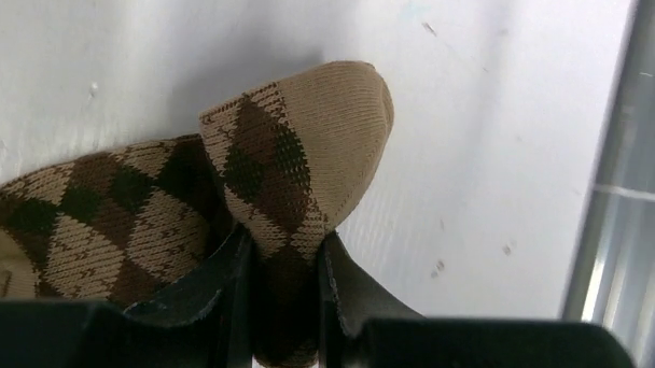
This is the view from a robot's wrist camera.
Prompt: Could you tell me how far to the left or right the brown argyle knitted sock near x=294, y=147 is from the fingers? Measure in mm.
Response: right: 2 millimetres

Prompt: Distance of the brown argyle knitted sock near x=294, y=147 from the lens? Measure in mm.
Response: about 115 millimetres

